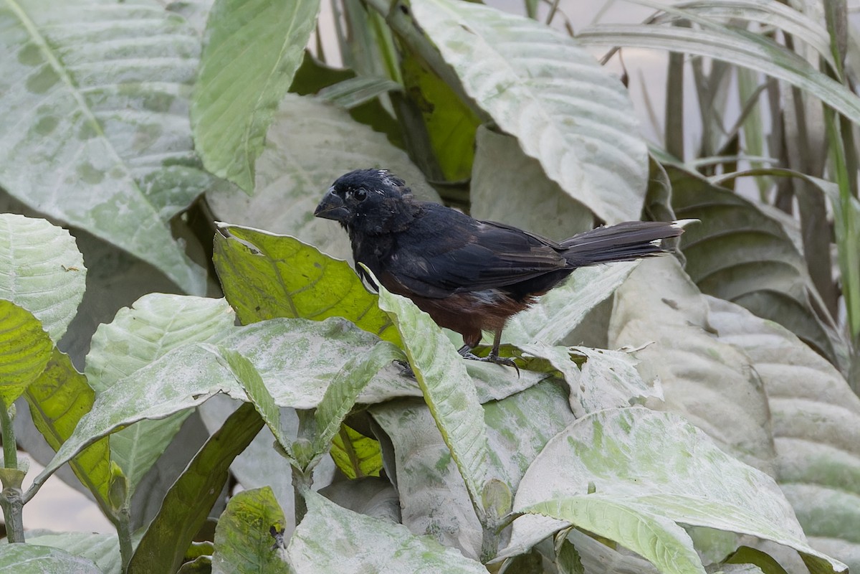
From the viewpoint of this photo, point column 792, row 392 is 50.1 centimeters away.
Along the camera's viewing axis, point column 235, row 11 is 49.7 centimeters out.
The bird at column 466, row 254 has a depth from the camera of 48.8 centimeters.
